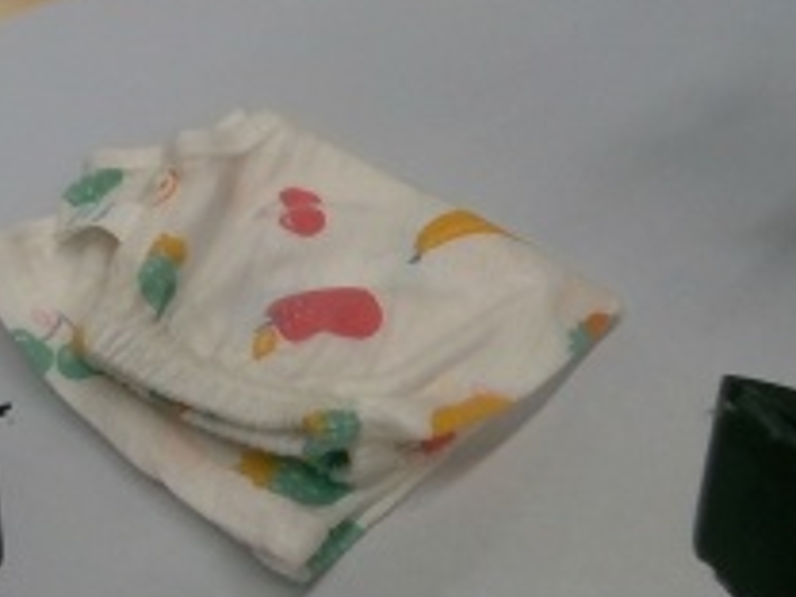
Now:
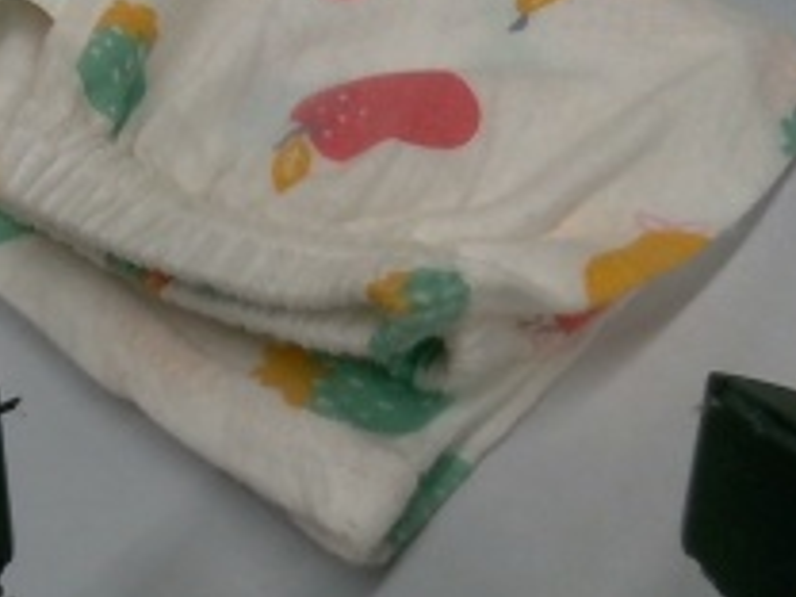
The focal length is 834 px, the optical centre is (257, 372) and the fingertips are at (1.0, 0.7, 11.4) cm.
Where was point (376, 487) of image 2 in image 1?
[303, 534]
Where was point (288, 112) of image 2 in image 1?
[264, 309]
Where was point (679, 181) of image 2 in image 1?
[500, 365]
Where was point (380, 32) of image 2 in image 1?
[326, 260]
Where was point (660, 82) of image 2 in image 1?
[495, 302]
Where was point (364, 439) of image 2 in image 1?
[298, 507]
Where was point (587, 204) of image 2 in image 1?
[442, 377]
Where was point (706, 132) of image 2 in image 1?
[519, 335]
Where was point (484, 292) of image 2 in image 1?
[370, 425]
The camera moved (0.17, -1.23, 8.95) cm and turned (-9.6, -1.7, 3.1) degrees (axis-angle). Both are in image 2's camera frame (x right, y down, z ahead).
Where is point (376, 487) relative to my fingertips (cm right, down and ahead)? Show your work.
In image 1: (303, 534)
Lens distortion: small
Without the rotation = (303, 534) rotated by (9.6, 1.7, -3.1) degrees = (332, 389)
Disparity in y = 389 - 487 = -98 px
Pixels from centre = 389 - 372 = 17 px
Depth = (focal length * move down - pixels from centre * move ahead) / disparity = (834 * (-1.23) - 17 * 8.95) / (-98) = (-1025.82 - 152.15) / (-98) = -1177.97 / (-98) = 12.0 cm
Right of the camera = (x - centre x) * depth / focal length = (376 - 257) * 12.0 / 834 = 1.7 cm
Down from the camera = (y - centre y) * depth / focal length = (487 - 372) * 12.0 / 834 = 1.7 cm
From the fingertips = (right, down, depth) - fingertips = (1.7, 1.7, 12.0) - (1.0, 0.7, 11.4) = (0.7, 1.0, 0.6) cm
If I closed now, would that point be between the fingertips? maybe
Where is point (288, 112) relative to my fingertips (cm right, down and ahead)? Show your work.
In image 1: (264, 309)
Lens distortion: small
Without the rotation = (264, 309) rotated by (9.6, 1.7, -3.1) degrees = (282, 164)
Disparity in y = 164 - 112 = 52 px
Pixels from centre = 164 - 372 = -208 px
Depth = (focal length * move down - pixels from centre * move ahead) / disparity = (834 * (-1.23) - (-208) * 8.95) / 52 = (-1025.82 - (-1861.6)) / 52 = 835.78 / 52 = 16.1 cm
Right of the camera = (x - centre x) * depth / focal length = (288 - 257) * 16.1 / 834 = 0.6 cm
Down from the camera = (y - centre y) * depth / focal length = (112 - 372) * 16.1 / 834 = -5.0 cm
From the fingertips = (right, down, depth) - fingertips = (0.6, -5.0, 16.1) - (1.0, 0.7, 11.4) = (-0.4, -5.7, 4.7) cm
If I closed now, would that point be between the fingertips? no
